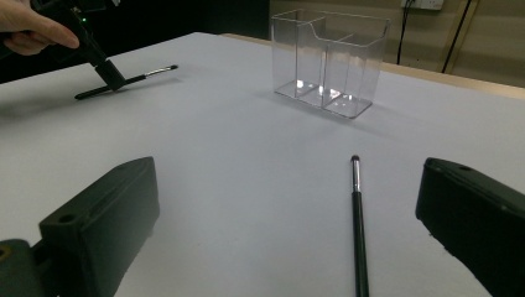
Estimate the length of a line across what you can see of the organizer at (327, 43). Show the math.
Real span ≈ 13.0 cm
Edges: (273, 57), (379, 69)
Span in pixels = √((379 - 273)² + (69 - 57)²) = 107 px
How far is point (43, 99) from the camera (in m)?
0.402
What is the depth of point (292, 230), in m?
0.197
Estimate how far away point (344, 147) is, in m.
0.274
